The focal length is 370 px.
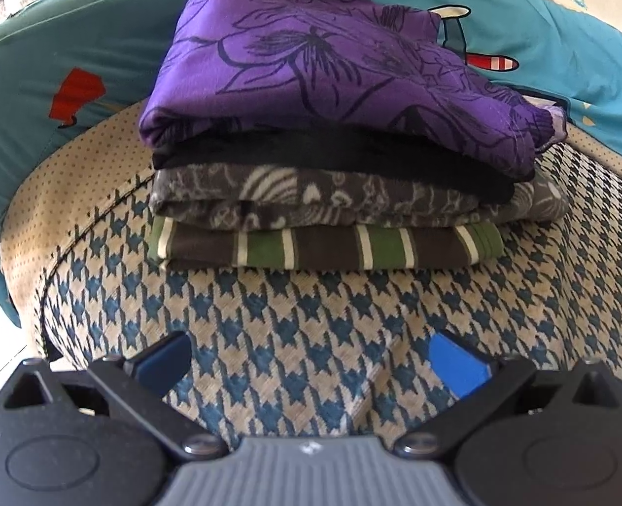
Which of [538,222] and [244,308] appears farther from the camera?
[538,222]

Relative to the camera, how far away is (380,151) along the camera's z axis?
7.92 inches

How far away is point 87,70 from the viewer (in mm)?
253

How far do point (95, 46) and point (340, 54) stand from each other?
0.760 feet

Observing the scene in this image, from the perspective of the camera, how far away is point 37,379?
0.07 metres

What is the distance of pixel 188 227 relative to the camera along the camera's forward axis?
0.22 m

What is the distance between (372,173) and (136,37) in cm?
26.2

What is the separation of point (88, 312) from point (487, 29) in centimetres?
56.8

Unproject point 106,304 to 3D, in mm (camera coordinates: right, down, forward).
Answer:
(-135, 34, 214)

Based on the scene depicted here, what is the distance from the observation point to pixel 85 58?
24.4 centimetres

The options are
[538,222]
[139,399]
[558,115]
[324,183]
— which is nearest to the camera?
[139,399]

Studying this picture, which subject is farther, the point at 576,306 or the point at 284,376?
the point at 576,306

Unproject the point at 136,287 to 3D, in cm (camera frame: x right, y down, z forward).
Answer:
(-11.3, 2.2, 21.9)

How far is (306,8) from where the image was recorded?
0.23 m

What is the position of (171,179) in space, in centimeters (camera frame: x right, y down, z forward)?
(-7.6, -4.0, 18.9)

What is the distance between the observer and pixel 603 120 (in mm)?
353

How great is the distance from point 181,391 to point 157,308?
0.05 metres

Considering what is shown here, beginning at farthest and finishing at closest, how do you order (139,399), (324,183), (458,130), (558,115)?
(558,115) → (324,183) → (458,130) → (139,399)

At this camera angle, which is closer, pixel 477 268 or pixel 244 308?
pixel 244 308

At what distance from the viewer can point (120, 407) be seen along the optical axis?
2.77 inches

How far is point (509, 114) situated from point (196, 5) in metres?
0.22

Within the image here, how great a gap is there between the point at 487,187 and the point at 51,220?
32.4 centimetres

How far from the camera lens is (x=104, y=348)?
0.20 metres
